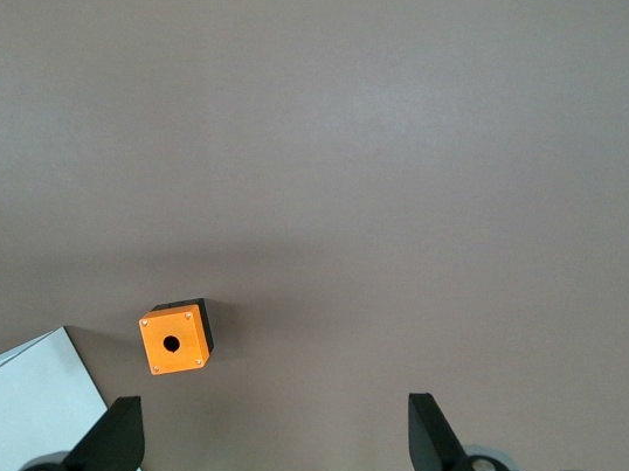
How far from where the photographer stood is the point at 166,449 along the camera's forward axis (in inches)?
26.67

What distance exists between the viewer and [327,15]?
57.9 centimetres

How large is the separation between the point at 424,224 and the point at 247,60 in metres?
0.322

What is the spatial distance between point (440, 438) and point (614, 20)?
659 millimetres

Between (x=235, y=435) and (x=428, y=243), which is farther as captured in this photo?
(x=235, y=435)

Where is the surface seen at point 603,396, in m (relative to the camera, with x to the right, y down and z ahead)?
(0.419, 0.234, 0.657)

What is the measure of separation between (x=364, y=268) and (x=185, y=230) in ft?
0.831

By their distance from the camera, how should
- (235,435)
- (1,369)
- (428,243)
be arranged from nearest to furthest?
(1,369), (428,243), (235,435)

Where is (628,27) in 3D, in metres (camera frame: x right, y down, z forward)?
(0.398, -0.264, 0.577)

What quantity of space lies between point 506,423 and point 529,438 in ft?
0.139

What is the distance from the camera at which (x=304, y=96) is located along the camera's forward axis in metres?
0.595

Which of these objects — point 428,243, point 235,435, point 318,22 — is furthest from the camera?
point 235,435

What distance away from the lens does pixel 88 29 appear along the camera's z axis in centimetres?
58.5

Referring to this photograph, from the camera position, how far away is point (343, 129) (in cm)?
60.1

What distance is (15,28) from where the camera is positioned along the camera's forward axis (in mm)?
585

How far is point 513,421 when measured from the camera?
0.664 m

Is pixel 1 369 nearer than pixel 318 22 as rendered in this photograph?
Yes

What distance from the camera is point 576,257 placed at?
625mm

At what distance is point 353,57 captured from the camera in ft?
1.924

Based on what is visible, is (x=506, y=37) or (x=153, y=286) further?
(x=153, y=286)

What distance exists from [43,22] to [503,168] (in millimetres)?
638

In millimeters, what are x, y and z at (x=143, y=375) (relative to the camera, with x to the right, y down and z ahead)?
(-252, 207, 658)

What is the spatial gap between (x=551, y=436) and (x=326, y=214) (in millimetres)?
468
